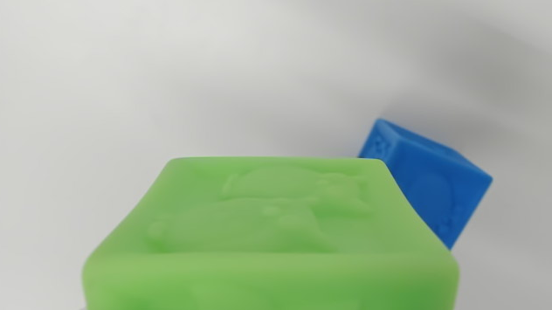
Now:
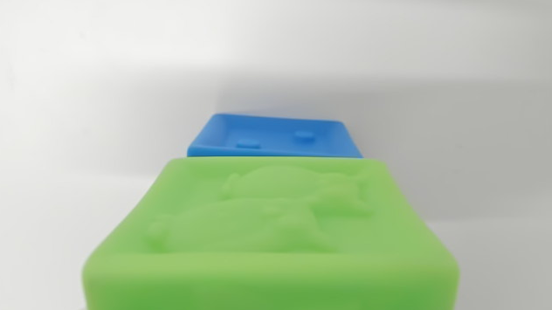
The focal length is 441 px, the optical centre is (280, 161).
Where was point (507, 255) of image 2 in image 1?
[517, 270]
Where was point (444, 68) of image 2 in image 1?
[527, 140]
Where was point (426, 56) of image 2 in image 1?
[521, 129]
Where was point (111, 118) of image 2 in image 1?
[313, 98]
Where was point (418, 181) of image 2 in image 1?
[484, 204]
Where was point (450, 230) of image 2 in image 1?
[490, 242]
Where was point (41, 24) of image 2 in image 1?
[299, 24]
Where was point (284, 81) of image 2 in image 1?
[430, 113]
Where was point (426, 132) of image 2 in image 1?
[502, 175]
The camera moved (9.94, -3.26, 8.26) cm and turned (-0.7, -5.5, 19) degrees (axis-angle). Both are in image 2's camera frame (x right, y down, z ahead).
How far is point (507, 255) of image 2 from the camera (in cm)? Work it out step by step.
In image 1: (517, 270)
Lens distortion: small
With the camera's turn undone = (517, 270) rotated by (0.7, 5.5, -19) degrees = (597, 176)
Disparity in x = 597 − 507 = 90 px
Pixels from centre = 597 − 280 = 317 px
Depth = (focal length × move right − pixels from centre × move ahead) ÷ disparity = (441 × 9.94 − 317 × 8.26) ÷ 90 = (4383.54 − 2618.42) ÷ 90 = 1765.12 ÷ 90 = 19.6 cm
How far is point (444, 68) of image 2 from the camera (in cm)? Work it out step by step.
In image 1: (527, 140)
Lens distortion: small
With the camera's turn undone = (527, 140) rotated by (0.7, 5.5, -19) degrees = (563, 42)
Disparity in x = 563 − 444 = 119 px
Pixels from centre = 563 − 280 = 283 px
Depth = (focal length × move right − pixels from centre × move ahead) ÷ disparity = (441 × 9.94 − 283 × 8.26) ÷ 119 = (4383.54 − 2337.58) ÷ 119 = 2045.96 ÷ 119 = 17.2 cm
